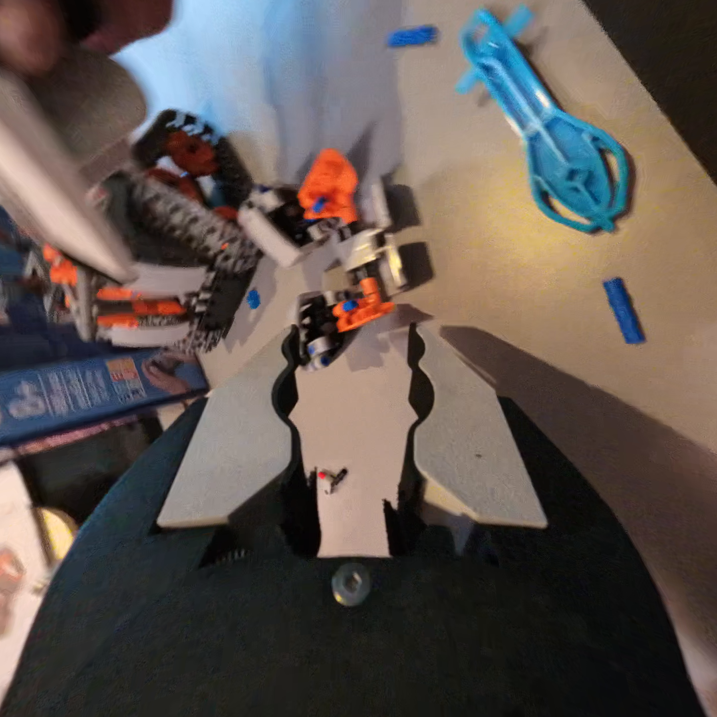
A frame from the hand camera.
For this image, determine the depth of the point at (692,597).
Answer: 118 mm
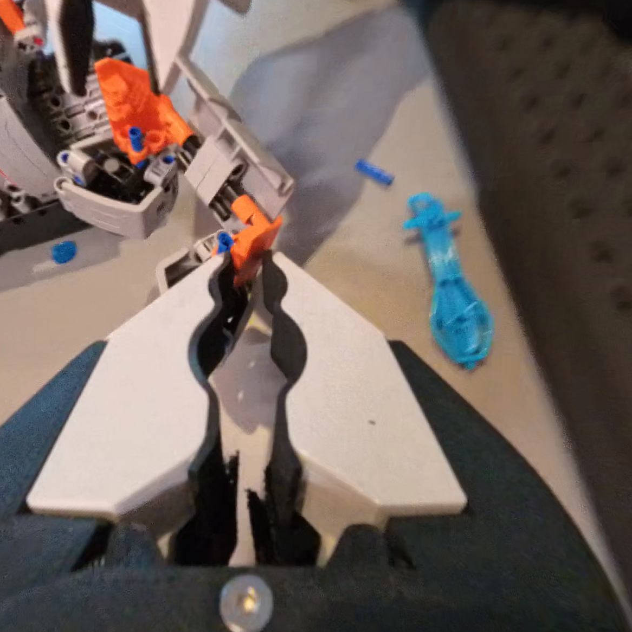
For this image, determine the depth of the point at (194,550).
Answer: 189 mm
